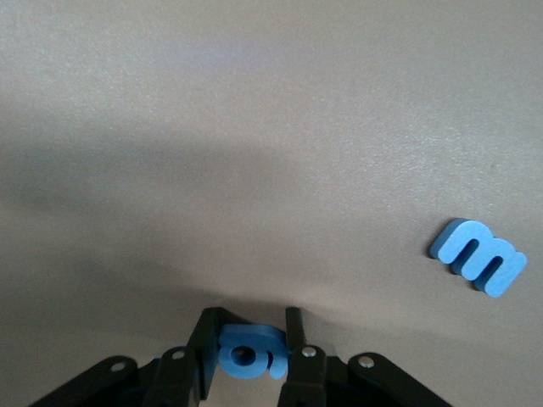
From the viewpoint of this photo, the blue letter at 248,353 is 150 mm away.
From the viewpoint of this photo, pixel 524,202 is 149 mm away.
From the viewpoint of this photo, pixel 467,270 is 146 mm away.
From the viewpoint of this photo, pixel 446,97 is 143 mm away.
